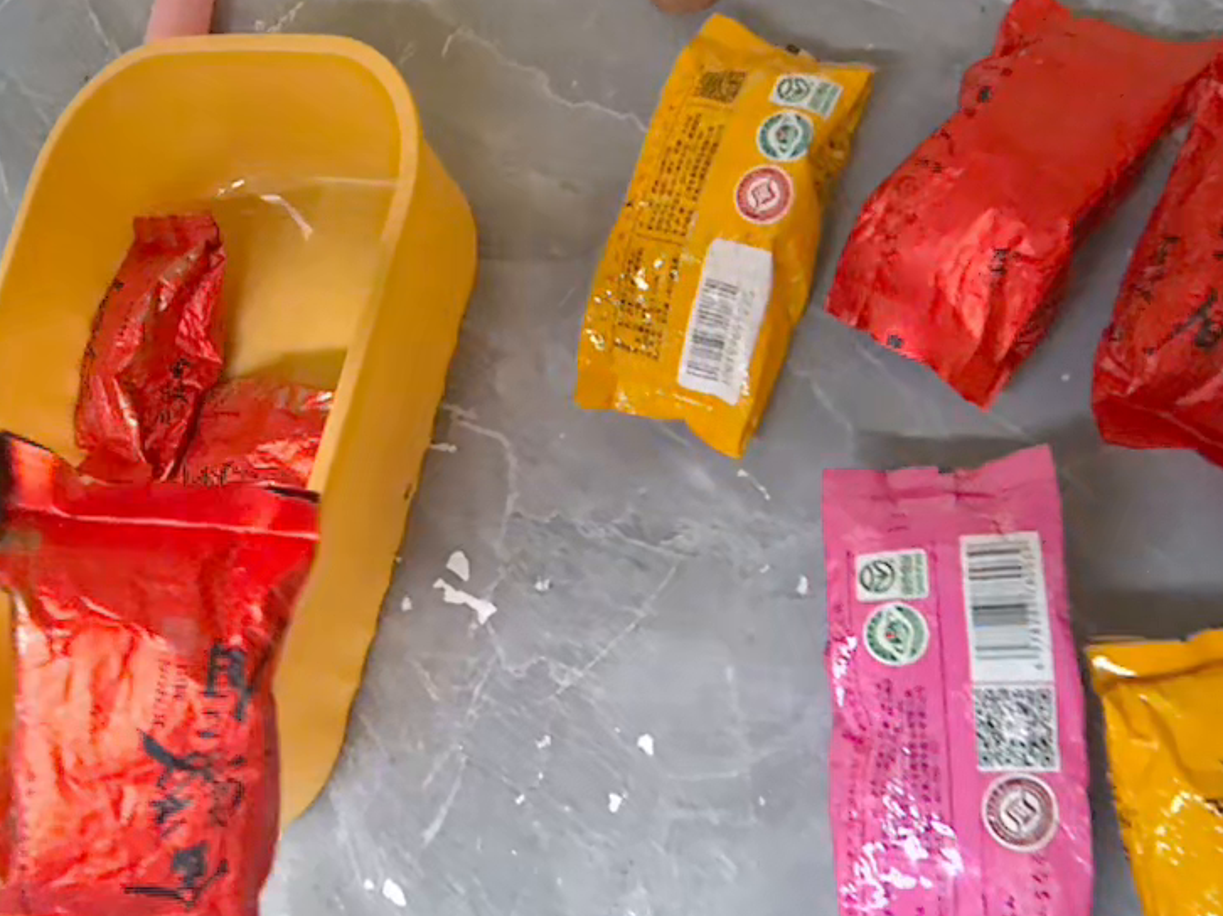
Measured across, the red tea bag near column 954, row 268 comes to 4.3 cm.
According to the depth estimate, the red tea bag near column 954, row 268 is 29.2 cm from the camera.
